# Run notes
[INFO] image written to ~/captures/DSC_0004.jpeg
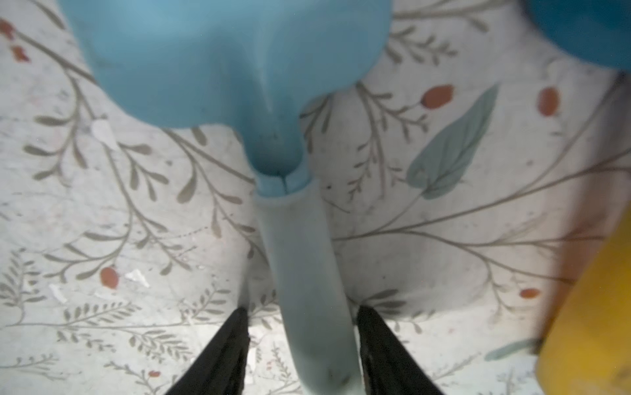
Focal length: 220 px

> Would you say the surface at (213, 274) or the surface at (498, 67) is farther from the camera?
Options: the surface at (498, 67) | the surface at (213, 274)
the surface at (213, 274)
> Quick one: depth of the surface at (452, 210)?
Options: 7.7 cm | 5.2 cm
7.7 cm
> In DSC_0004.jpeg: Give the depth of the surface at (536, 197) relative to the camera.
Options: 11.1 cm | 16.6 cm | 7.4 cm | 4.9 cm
7.4 cm
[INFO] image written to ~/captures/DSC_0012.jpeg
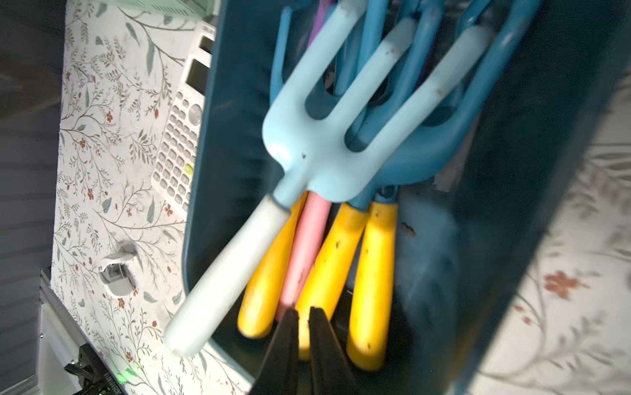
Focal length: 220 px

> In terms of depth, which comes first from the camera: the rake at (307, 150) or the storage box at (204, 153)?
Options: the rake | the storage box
the rake
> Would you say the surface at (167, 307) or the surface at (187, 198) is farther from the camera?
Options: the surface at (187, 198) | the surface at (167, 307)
the surface at (167, 307)
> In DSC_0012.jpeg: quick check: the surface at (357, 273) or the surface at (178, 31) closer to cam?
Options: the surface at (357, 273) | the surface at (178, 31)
the surface at (357, 273)
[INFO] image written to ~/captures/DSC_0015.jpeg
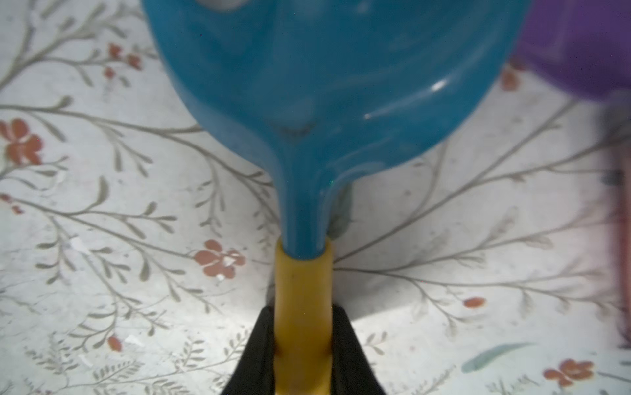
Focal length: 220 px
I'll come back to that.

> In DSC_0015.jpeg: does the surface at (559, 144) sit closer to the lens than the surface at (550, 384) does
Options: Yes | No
Yes
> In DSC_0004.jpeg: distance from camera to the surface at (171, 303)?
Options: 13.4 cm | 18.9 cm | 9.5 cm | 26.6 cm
9.5 cm
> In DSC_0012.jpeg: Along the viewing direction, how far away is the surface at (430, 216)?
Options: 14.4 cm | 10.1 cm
14.4 cm
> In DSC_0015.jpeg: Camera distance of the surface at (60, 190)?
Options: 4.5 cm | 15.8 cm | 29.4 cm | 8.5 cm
8.5 cm
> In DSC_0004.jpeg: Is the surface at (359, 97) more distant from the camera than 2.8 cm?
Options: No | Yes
Yes
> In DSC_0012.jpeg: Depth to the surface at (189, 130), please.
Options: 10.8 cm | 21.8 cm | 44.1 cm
21.8 cm
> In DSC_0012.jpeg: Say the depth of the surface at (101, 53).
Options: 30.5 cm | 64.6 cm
30.5 cm
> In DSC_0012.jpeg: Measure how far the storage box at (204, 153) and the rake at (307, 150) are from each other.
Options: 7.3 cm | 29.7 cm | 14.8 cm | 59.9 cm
7.3 cm
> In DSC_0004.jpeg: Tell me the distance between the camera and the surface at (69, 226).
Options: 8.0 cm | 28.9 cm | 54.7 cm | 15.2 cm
8.0 cm
